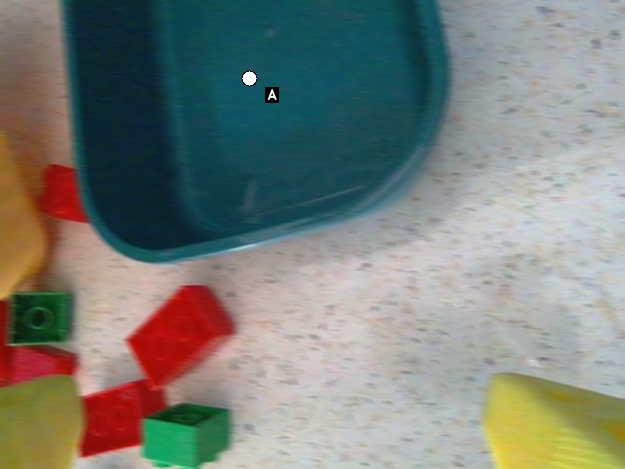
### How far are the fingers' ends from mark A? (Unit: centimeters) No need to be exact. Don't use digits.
twenty centimetres

